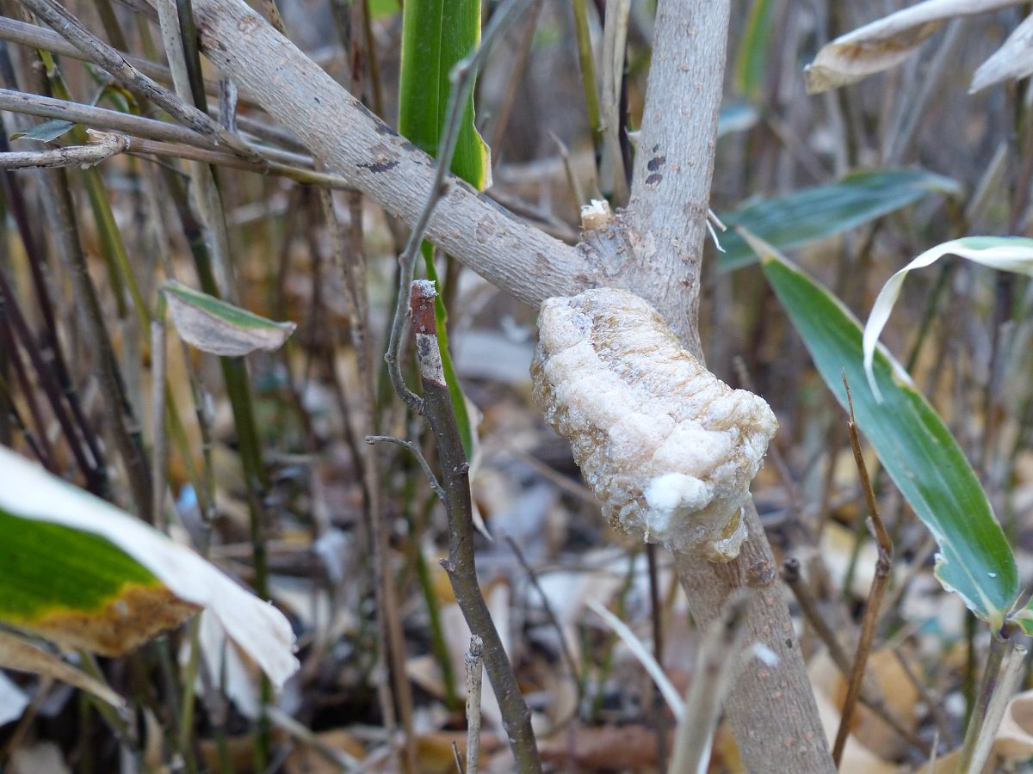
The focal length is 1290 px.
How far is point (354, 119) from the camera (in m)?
0.18
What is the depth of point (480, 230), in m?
0.18
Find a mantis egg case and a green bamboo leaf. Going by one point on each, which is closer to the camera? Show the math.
Mantis egg case: at (649, 422), depth ≈ 15.9 cm
Green bamboo leaf: at (905, 444), depth ≈ 21.5 cm
Comparison: 15.9 < 21.5
Answer: mantis egg case
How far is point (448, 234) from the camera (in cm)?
18.2
